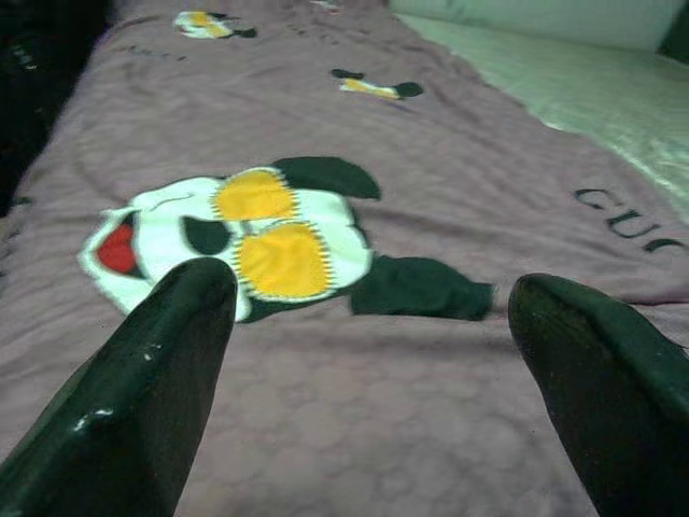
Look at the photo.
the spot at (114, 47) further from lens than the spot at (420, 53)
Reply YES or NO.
NO
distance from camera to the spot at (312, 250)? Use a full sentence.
The camera is separated from the spot at (312, 250) by 30.6 cm.
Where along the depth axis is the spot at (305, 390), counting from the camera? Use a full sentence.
The spot at (305, 390) appears at a camera distance of 19.7 cm.
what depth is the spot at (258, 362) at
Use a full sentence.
The spot at (258, 362) lies at roughly 20.7 cm from the camera.
